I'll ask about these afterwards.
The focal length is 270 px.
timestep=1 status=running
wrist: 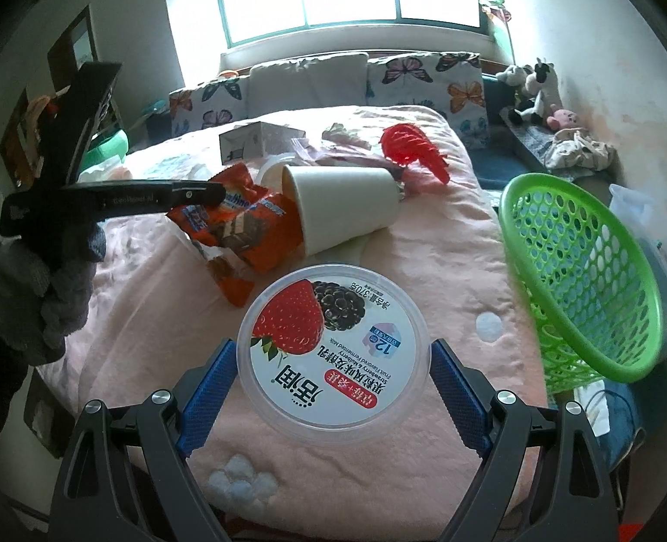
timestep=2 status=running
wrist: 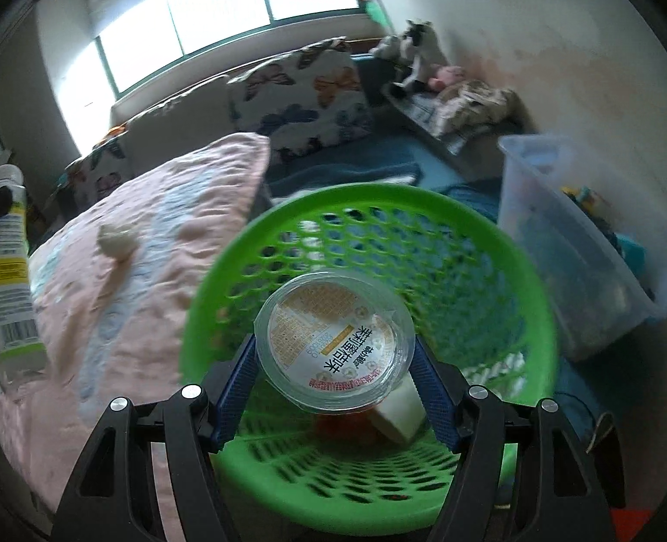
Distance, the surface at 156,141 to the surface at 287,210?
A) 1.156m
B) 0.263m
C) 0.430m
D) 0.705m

A)

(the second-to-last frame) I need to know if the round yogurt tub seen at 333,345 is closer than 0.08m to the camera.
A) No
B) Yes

A)

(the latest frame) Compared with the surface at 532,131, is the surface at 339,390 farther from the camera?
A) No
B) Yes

A)

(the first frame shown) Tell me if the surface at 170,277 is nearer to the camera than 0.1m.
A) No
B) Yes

A)

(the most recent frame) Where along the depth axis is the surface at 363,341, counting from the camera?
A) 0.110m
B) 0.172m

A)

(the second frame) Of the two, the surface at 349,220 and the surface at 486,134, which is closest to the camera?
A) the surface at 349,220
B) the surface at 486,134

A)

